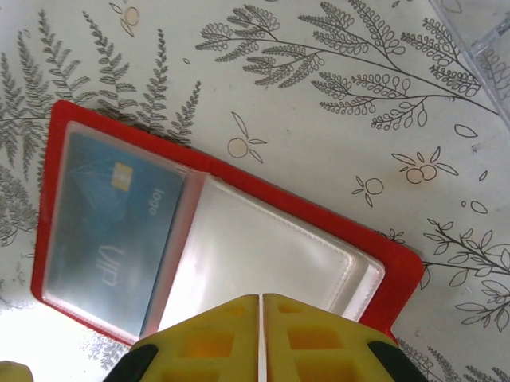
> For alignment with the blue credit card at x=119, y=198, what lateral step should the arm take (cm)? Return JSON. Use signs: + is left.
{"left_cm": 6.0}
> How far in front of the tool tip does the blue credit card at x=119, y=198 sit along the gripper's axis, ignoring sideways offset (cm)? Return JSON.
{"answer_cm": 5.0}
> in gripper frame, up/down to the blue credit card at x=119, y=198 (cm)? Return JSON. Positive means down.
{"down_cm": -1.2}
